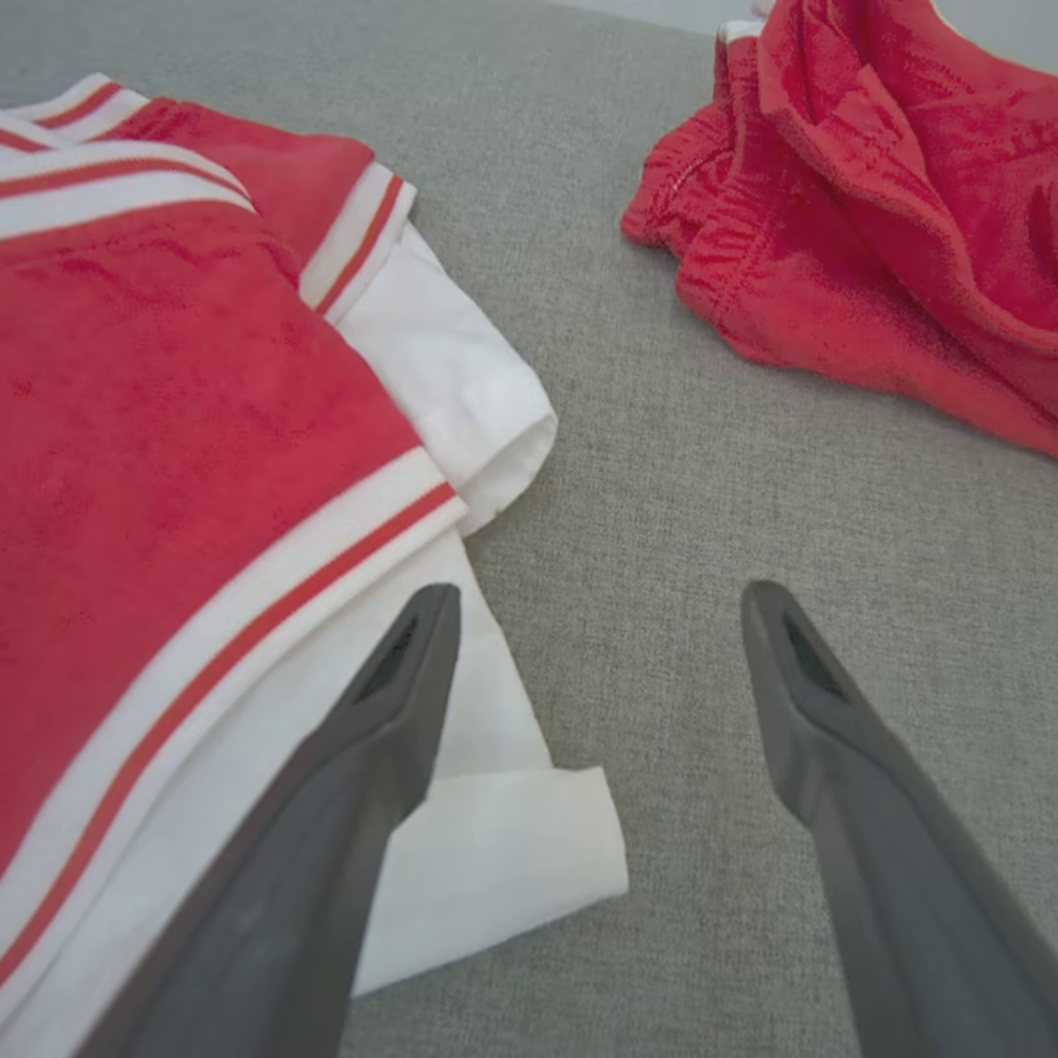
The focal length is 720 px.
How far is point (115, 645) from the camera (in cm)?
12.0
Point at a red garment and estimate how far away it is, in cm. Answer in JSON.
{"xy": [880, 196], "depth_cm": 16.4}
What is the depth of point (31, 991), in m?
0.11
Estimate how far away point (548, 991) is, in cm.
12.7
